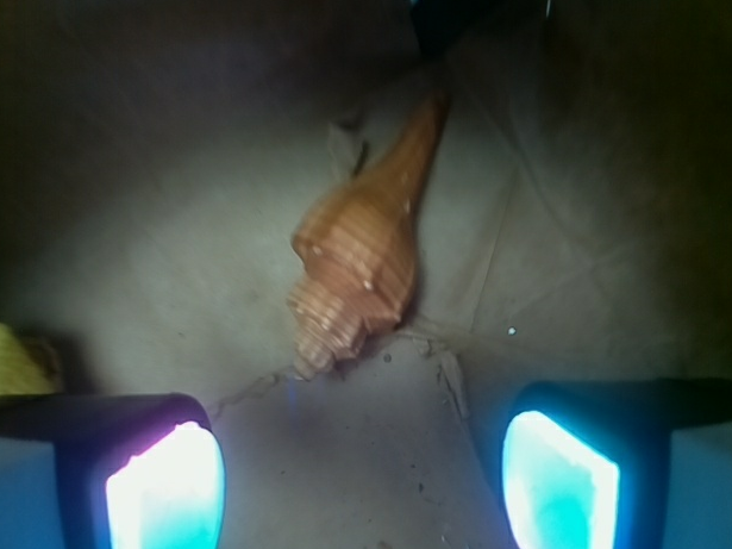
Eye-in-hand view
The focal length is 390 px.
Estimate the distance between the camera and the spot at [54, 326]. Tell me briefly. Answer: Close to 4 inches.
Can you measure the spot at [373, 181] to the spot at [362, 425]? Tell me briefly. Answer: Estimated: 3 inches.
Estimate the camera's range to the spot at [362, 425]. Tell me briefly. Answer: I'd estimate 4 inches.
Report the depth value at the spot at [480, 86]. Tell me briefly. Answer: Around 4 inches.
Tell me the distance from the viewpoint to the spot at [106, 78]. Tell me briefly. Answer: It's roughly 4 inches from the lens.
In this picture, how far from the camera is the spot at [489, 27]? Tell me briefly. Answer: Looks like 4 inches.
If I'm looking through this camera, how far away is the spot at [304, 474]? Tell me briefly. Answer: It's about 4 inches away.
